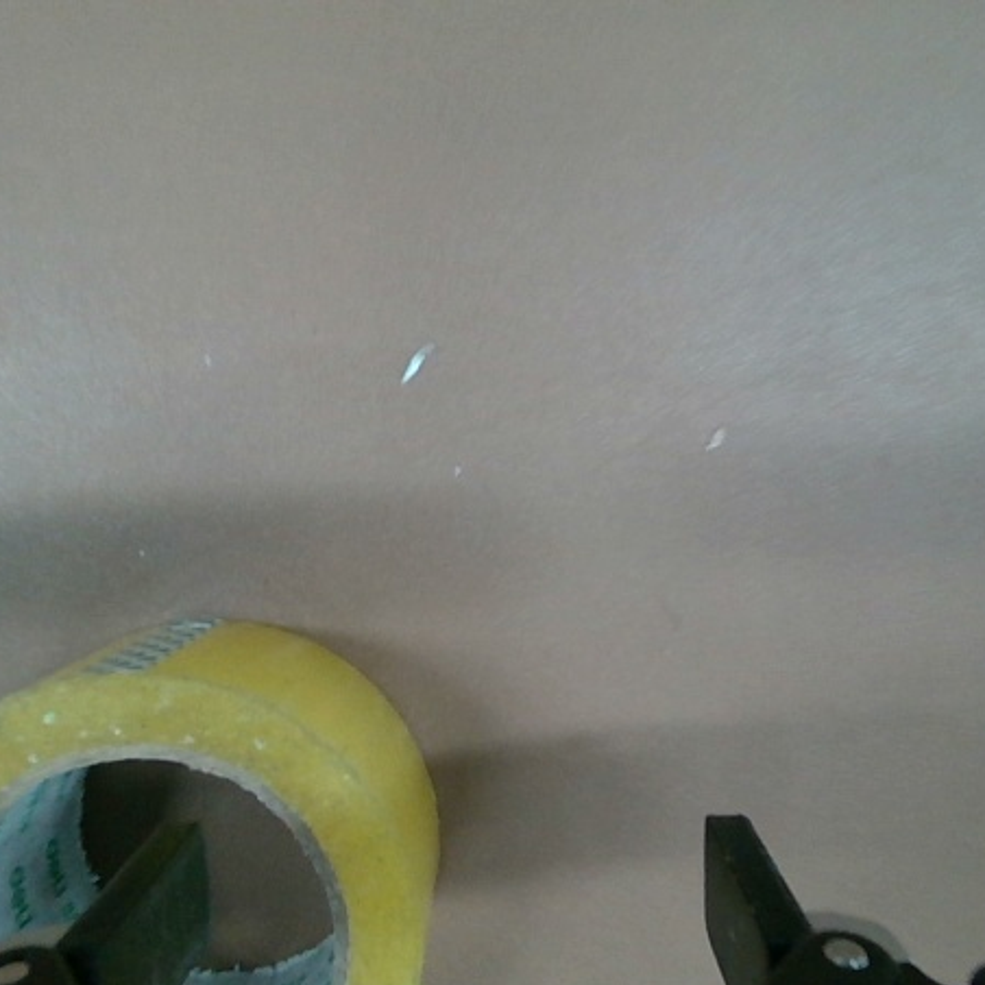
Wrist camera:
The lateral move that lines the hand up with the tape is 4 cm left.
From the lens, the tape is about 15 cm away.
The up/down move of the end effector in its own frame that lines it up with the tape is 3 cm up.
